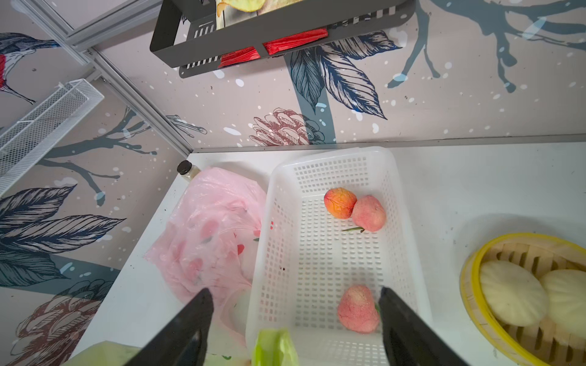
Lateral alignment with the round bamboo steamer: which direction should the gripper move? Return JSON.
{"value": "right"}

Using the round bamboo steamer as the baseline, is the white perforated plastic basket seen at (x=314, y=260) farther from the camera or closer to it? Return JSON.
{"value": "farther"}

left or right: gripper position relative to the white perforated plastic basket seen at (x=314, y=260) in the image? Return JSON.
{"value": "left"}

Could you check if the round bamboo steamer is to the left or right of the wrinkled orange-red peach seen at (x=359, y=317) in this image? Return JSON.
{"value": "right"}

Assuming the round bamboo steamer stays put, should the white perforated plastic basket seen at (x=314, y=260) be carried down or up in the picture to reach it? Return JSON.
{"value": "down"}

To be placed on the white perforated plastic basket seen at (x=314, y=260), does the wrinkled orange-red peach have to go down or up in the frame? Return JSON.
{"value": "up"}

